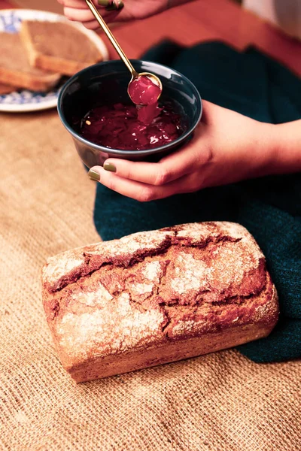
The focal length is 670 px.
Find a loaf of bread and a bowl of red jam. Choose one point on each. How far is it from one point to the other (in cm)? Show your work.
Loaf of bread: pixel (157, 299), depth ≈ 57.7 cm
Bowl of red jam: pixel (124, 119), depth ≈ 60.8 cm
Offset in the image plane ≈ 16.3 cm
Depth offset = 60.8 - 57.7 = 3.1 cm
Straight-line distance = √(offset in the image plane² + depth offset²) = √(16.3² + 3.1²) = 16.6 cm
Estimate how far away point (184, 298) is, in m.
0.581
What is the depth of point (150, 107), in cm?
59.3
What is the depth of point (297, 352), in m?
0.626
